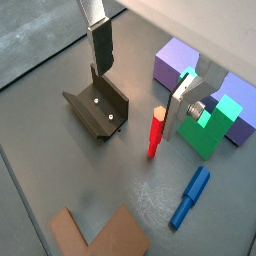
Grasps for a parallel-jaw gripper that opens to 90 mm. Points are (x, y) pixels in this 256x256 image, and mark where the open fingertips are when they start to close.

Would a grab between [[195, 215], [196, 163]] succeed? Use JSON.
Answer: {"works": false, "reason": "blocked"}

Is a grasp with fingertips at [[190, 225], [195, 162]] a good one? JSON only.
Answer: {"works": false, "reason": "blocked"}

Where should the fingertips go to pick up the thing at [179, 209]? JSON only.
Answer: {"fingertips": [[178, 186], [199, 210]]}

